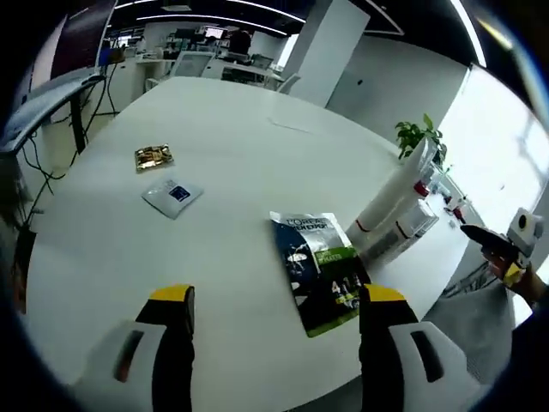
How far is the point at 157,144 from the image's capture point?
0.261 metres

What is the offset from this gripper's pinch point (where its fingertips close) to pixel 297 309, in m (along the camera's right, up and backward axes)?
(0.022, -0.057, -0.041)

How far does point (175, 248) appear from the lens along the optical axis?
163mm

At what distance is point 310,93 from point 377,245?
310.4 cm

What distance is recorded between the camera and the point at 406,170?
0.567 ft

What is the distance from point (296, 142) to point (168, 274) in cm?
40.7

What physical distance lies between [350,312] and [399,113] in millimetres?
3091

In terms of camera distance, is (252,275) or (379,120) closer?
(252,275)

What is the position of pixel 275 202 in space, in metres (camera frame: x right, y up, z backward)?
(-0.003, 0.005, -0.265)

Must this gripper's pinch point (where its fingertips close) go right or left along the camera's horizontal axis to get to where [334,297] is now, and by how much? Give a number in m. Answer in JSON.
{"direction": "right", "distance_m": 0.069}

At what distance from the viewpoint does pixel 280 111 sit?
2.041 ft

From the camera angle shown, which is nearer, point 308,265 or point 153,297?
point 153,297

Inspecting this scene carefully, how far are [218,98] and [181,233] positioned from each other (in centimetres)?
54.9

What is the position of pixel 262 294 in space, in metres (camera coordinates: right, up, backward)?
(-0.016, -0.089, -0.165)

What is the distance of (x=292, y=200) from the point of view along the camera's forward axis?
11.06 inches

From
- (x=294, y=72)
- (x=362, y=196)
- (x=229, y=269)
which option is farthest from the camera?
(x=294, y=72)

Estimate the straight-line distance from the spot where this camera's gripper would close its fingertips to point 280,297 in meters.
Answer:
0.062

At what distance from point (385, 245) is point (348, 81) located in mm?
4027

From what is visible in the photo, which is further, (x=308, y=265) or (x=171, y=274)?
(x=308, y=265)

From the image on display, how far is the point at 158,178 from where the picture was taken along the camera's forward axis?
0.214 metres

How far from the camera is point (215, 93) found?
57.2 cm

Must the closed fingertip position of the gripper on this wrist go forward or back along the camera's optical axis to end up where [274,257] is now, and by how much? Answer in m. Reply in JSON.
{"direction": "forward", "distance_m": 0.076}

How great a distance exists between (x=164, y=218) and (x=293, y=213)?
175mm

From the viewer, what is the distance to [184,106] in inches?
15.89

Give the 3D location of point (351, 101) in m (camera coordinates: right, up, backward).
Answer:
(1.455, 2.066, -2.974)

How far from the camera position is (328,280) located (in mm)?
197

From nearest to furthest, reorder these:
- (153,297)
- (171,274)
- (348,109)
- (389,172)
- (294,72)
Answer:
1. (153,297)
2. (171,274)
3. (389,172)
4. (294,72)
5. (348,109)
